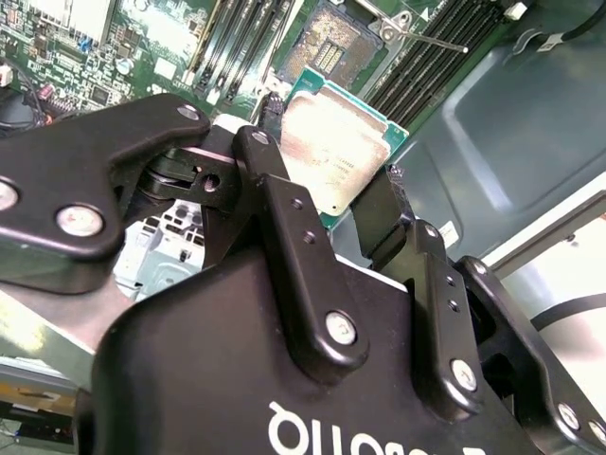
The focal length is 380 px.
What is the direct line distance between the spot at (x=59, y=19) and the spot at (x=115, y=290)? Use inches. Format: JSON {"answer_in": 10.2}
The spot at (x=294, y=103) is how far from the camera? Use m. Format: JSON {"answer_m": 0.135}
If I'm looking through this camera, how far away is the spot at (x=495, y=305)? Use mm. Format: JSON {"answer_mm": 112}
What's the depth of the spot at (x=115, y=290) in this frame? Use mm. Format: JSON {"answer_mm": 68}
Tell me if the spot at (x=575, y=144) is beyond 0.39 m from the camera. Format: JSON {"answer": false}
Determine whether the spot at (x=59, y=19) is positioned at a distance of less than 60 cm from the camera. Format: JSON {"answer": true}
